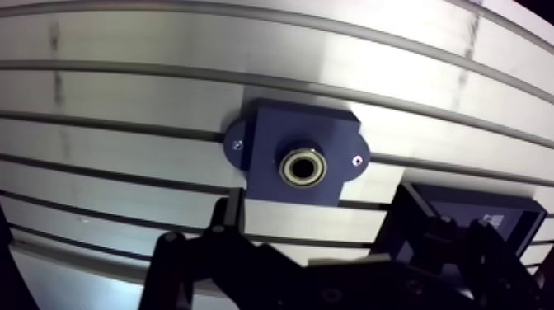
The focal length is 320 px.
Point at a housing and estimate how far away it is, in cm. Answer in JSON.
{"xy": [272, 140], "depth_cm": 22.6}
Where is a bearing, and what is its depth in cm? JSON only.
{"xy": [285, 167], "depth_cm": 22.5}
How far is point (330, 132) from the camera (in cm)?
22.4
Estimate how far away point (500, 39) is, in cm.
20.9
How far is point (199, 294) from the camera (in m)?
0.318
